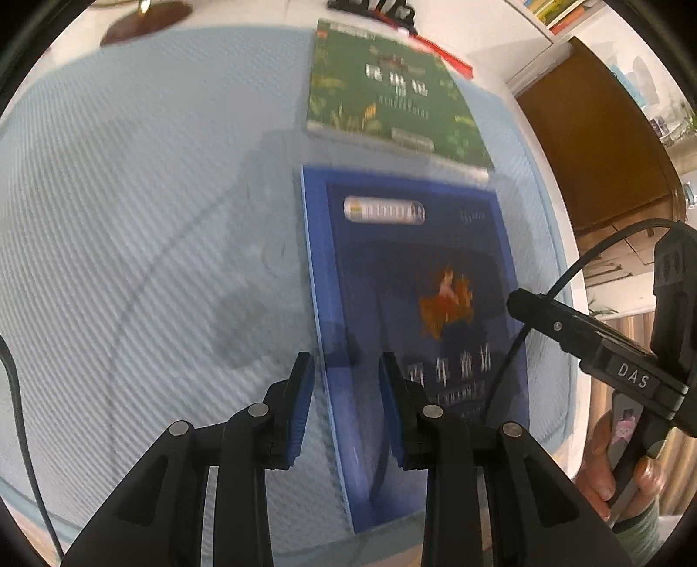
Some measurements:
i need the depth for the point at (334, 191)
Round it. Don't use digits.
Fifteen centimetres.
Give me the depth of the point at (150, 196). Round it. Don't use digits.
Twelve centimetres.
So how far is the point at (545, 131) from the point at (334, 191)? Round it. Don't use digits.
Fifty-four centimetres.
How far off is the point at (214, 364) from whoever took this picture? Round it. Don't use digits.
Twelve centimetres.
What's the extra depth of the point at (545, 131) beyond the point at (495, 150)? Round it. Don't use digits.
Twelve centimetres.
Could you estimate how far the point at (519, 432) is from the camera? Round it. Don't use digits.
Six centimetres.
